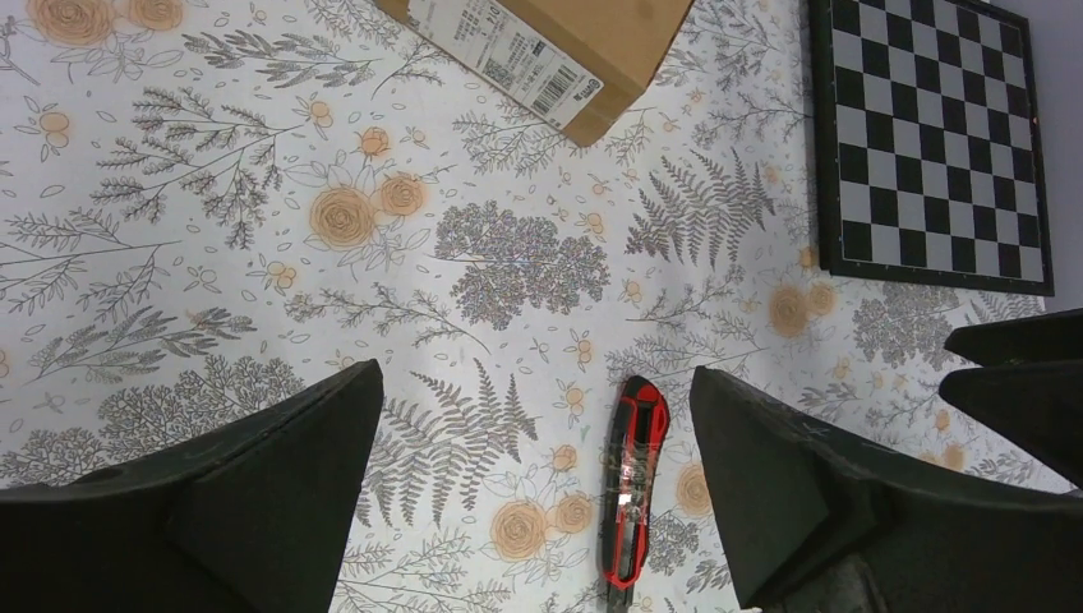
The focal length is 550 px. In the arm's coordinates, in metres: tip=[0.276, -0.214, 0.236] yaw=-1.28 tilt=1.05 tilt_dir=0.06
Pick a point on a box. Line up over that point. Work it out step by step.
Box: pixel (570, 54)
Where the gripper would land: (412, 383)
Offset right in the picture ≈ 0.072 m
Offset up in the picture ≈ 0.194 m
Picture right, in the arm's axes = (cos(yaw), sin(yaw)) = (cos(-1.28), sin(-1.28)) = (0.287, -0.958)
Picture up, in the arm's axes = (-sin(yaw), cos(yaw)) = (0.958, 0.287)
Move = offset right * picture right + offset up * picture up = 0.072 * (0.287, -0.958) + 0.194 * (0.958, 0.287) = (0.207, -0.013) m
Target = tip + move = (0.276, -0.214) + (0.207, -0.013) = (0.483, -0.227) m
Distance to move = sqrt(0.207^2 + (-0.013)^2) = 0.207 m
Already lined up (within 0.02 m)? 0.207 >= 0.02, so no
